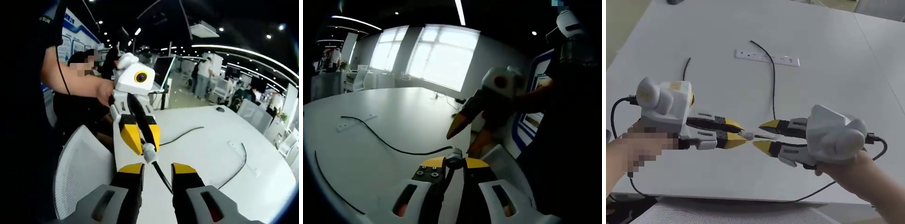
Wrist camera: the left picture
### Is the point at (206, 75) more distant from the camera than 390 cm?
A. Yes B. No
B

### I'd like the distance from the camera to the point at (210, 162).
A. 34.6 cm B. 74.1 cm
A

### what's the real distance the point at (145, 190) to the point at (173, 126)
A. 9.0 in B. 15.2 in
B

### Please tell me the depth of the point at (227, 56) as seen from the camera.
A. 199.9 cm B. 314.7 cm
B

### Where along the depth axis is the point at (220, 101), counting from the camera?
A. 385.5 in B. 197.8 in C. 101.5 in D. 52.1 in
C

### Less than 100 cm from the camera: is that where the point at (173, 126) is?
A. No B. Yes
B

